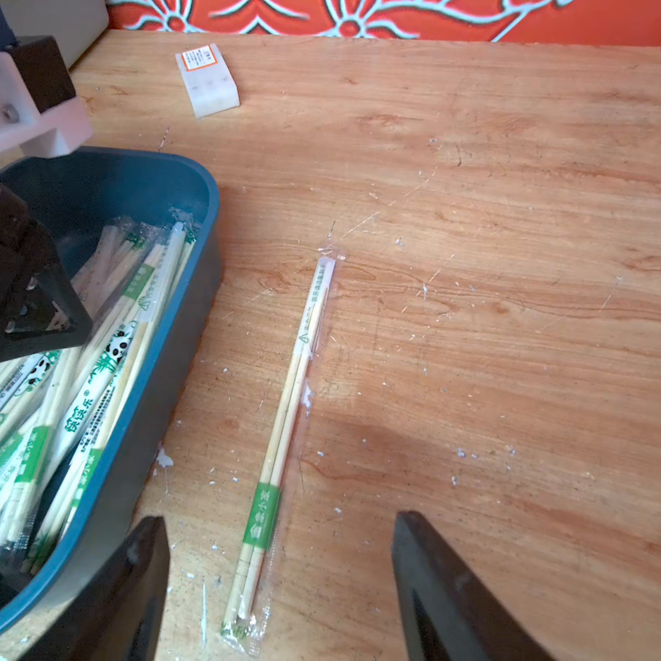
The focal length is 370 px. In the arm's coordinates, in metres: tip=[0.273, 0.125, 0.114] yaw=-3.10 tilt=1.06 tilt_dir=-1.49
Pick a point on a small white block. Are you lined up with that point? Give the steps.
Small white block: pixel (205, 72)
Going straight down, the gripper lands at: (299, 561)
Gap right in the image: about -0.088 m
Gap up in the image: about 0.409 m
Image right, in the arm's axes = (cos(yaw), sin(yaw)) = (cos(-3.10), sin(-3.10)) = (-0.999, -0.042)
Image up, in the arm's axes = (-sin(yaw), cos(yaw)) = (0.042, -0.999)
Move = gap right * image right + gap up * image up = -0.088 * (-0.999, -0.042) + 0.409 * (0.042, -0.999) = (0.105, -0.405) m
New position = tip + move = (0.273, 0.125) + (0.105, -0.405) = (0.378, -0.280) m
Distance to move = sqrt(0.105^2 + (-0.405)^2) = 0.418 m
Lined up (within 0.02 m)? 0.418 >= 0.02, so no
